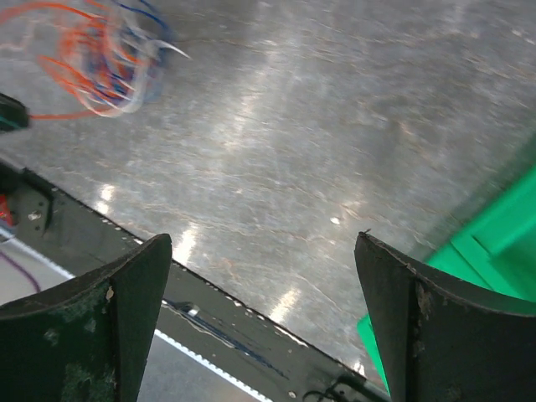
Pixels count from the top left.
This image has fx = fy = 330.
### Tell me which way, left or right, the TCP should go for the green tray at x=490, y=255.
right

